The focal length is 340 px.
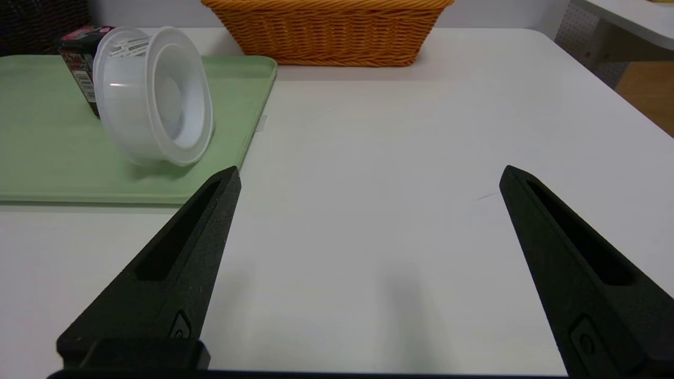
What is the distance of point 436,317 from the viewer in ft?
0.639

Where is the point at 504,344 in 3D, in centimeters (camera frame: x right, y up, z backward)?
(8.9, -8.2, -18.3)

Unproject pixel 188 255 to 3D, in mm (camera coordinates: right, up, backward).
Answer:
(-35, -15, -78)

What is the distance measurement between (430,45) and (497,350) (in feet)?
1.490

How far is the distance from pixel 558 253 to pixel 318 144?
0.847ft

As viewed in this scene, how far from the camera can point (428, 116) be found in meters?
0.359

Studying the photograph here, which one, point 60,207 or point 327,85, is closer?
point 60,207

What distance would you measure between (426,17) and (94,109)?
369 mm

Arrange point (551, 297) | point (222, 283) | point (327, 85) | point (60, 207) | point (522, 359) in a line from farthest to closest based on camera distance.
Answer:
point (327, 85)
point (60, 207)
point (222, 283)
point (522, 359)
point (551, 297)

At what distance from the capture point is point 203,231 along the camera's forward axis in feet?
0.284

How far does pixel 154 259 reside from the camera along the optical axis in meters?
0.079

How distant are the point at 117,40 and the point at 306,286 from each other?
0.709 feet

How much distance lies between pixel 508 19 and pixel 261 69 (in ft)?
1.383

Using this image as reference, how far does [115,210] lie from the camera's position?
0.258m

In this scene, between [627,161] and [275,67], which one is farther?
[275,67]

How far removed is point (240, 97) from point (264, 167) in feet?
0.438

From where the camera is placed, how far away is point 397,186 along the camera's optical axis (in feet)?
0.914

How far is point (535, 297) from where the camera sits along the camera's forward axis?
0.204m

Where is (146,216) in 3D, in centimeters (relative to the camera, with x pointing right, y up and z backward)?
(-14.4, -1.8, -25.4)

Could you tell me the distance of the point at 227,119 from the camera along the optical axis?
1.155 ft

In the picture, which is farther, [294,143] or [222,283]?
[294,143]

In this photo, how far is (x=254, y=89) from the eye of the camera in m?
0.402

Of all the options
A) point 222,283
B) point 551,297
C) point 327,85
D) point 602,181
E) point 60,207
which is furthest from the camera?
point 327,85
